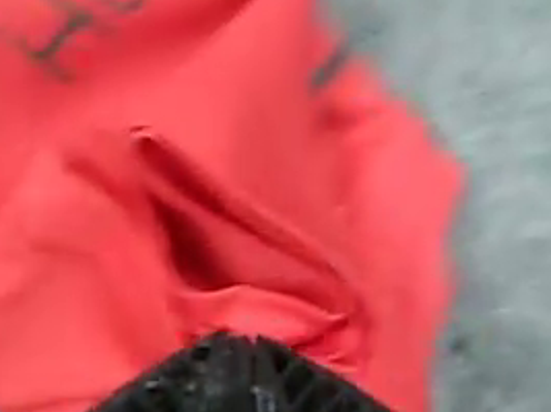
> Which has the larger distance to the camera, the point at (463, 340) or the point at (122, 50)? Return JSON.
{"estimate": "point at (463, 340)"}
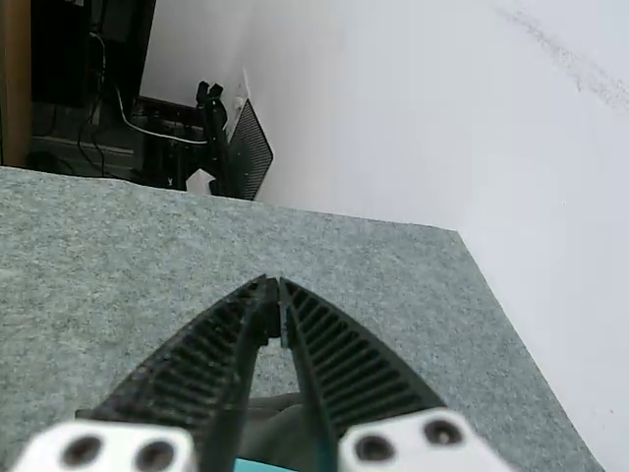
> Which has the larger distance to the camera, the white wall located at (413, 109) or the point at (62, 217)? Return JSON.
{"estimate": "white wall located at (413, 109)"}
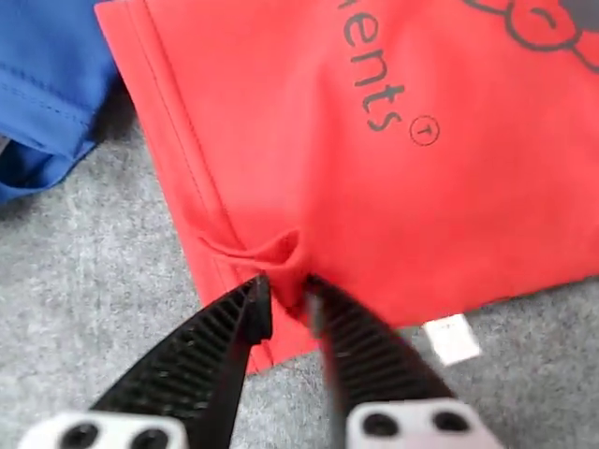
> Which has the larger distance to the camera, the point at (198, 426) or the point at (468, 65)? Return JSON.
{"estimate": "point at (468, 65)"}
